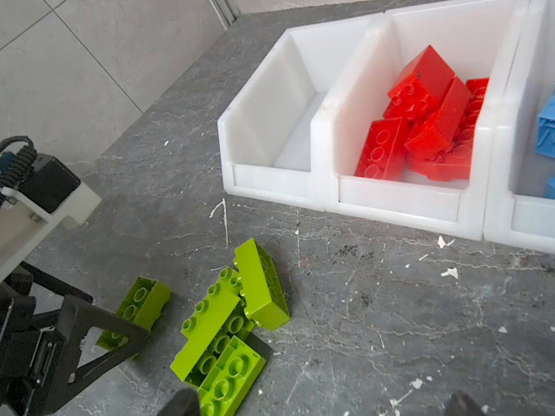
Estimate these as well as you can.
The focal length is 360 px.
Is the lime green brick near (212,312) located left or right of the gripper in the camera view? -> Left.
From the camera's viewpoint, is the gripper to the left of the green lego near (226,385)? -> Nope.
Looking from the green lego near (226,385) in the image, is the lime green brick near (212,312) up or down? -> Up.
